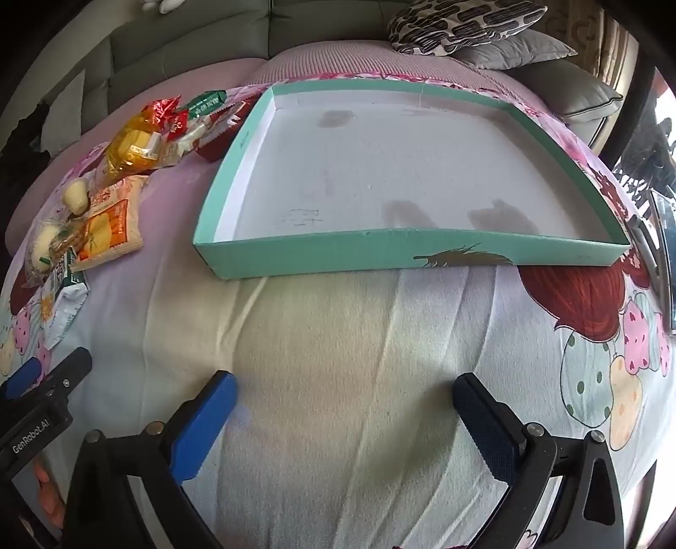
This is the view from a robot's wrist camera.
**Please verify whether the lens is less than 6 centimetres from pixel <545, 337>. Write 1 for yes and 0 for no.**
0

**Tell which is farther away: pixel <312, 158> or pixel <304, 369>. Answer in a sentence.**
Pixel <312, 158> is more distant.

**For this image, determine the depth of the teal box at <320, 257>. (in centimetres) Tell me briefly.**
11.5 centimetres or so.

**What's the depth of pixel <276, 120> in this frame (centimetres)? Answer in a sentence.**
The camera is 20.8 centimetres from pixel <276, 120>.

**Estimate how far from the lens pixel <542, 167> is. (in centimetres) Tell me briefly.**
Roughly 17.6 centimetres from the viewpoint.

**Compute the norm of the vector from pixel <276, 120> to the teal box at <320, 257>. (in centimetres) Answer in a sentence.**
It's about 19.3 centimetres.

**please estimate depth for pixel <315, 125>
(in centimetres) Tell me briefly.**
About 19.8 centimetres from the camera.

